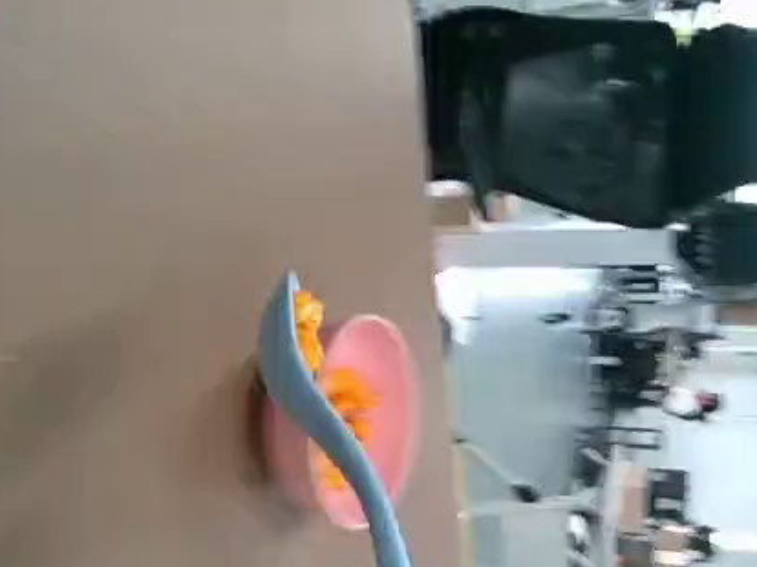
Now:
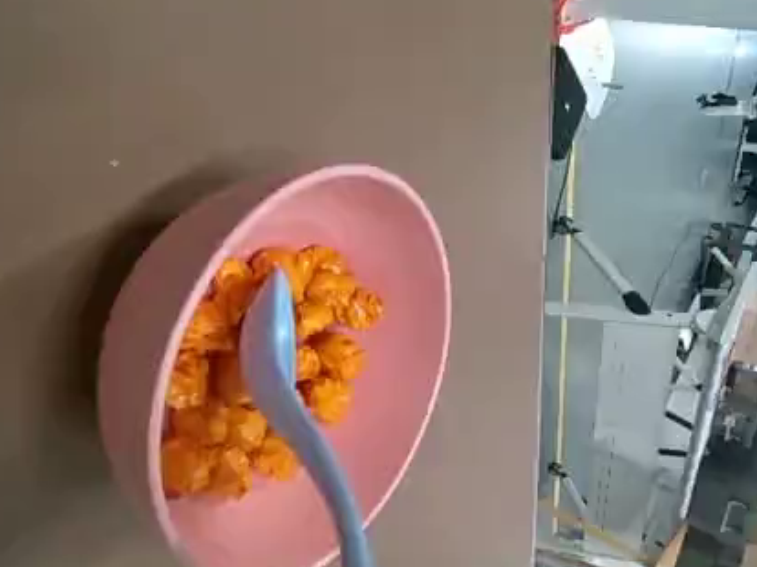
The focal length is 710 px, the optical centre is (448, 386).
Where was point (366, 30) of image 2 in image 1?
[351, 268]
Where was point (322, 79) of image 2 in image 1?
[335, 291]
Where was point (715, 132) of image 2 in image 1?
[566, 350]
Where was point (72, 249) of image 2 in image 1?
[250, 362]
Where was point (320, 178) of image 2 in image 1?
[363, 320]
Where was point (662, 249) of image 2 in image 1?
[542, 454]
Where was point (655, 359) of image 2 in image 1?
[552, 543]
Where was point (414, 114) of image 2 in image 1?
[373, 310]
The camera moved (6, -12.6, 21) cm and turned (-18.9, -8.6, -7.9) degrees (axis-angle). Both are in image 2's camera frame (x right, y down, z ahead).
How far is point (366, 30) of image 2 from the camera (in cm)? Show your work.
Same point in image 1: (351, 268)
Lens distortion: small
Without the rotation = (351, 268) rotated by (18.9, 8.6, 7.9) degrees = (490, -1)
Shift in x = 490 - 366 = 124 px
Pixels from centre = 490 - 448 = 42 px
Depth = (focal length · move right - pixels from centre · move ahead) / shift = (710 · 6 - 42 · 21) / 124 = (4260 - 882) / 124 = 3378 / 124 = 27.2 cm
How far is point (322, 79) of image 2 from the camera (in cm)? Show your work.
Same point in image 1: (335, 291)
Lens distortion: small
Without the rotation = (335, 291) rotated by (18.9, 8.6, 7.9) degrees = (470, 26)
Shift in x = 470 - 322 = 148 px
Pixels from centre = 470 - 448 = 22 px
Depth = (focal length · move right - pixels from centre · move ahead) / shift = (710 · 6 - 22 · 21) / 148 = (4260 - 462) / 148 = 3798 / 148 = 25.7 cm
